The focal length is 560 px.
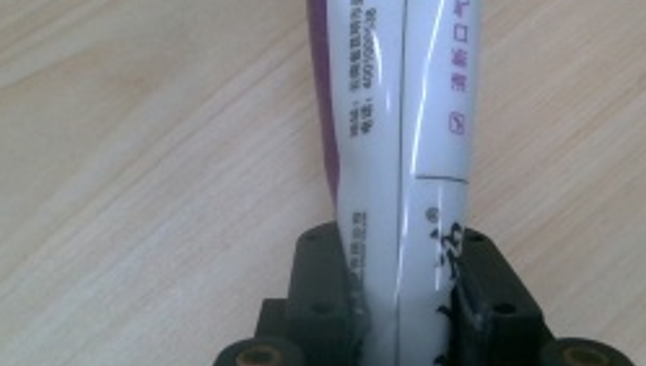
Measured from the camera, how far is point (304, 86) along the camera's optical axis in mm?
163

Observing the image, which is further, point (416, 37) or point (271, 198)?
point (271, 198)

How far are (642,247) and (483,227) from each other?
1.87 inches

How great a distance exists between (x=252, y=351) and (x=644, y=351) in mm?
130

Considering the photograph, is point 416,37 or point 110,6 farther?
point 110,6

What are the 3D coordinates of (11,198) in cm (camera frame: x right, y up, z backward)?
(-8.2, -0.4, -14.9)

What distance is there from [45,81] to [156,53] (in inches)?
1.23

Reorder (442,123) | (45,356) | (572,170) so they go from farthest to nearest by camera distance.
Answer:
(572,170)
(45,356)
(442,123)

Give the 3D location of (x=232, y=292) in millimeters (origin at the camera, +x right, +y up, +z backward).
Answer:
(-24, -29, -147)

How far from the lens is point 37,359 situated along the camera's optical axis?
0.14m

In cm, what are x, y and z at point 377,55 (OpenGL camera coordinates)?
(0.8, 1.7, -7.9)

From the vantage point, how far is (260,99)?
0.16 meters

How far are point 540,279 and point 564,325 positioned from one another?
0.047 feet

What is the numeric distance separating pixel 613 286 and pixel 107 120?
14.9cm

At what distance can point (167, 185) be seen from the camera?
15.3cm

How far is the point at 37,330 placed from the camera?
14.1cm

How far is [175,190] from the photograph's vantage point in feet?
0.50

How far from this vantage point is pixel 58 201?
15.0 cm

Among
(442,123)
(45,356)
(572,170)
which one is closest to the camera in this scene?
(442,123)

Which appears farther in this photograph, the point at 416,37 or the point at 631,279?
the point at 631,279

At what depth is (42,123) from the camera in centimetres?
15.5

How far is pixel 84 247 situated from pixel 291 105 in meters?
0.07

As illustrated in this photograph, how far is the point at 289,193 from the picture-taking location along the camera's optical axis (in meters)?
0.15
